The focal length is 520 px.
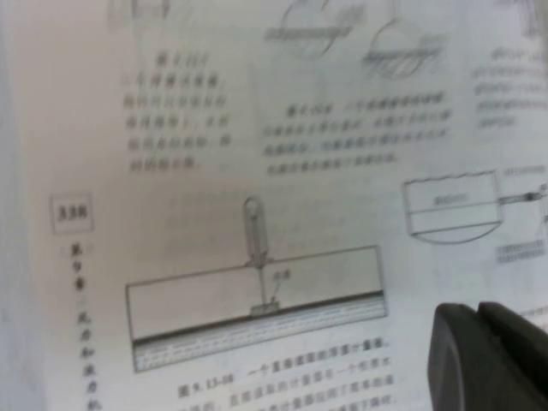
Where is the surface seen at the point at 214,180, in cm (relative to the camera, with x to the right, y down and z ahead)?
(-1.6, -0.9, 14.4)

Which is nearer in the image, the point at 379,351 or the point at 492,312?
the point at 492,312

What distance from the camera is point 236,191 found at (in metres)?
0.14

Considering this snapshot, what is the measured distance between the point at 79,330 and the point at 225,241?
43mm

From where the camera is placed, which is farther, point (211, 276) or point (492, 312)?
point (211, 276)

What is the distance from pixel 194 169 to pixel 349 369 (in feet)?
0.24

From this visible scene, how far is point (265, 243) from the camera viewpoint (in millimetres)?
146

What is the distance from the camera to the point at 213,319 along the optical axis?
139 millimetres

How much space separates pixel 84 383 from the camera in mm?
129

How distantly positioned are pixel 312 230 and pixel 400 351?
1.77 inches

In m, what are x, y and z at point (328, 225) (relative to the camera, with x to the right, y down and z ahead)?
(0.017, 0.004, 0.153)

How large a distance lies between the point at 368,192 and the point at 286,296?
0.04 metres

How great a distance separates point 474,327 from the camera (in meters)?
0.10

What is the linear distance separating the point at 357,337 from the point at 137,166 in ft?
0.26

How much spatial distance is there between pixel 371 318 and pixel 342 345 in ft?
0.04

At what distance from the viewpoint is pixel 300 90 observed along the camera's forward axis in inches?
6.13

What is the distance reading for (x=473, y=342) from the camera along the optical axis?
0.09 metres

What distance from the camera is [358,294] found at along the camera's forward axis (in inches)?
6.02

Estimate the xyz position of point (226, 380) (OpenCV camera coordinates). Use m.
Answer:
(-0.012, 0.044, 0.138)

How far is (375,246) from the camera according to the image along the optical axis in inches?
6.16
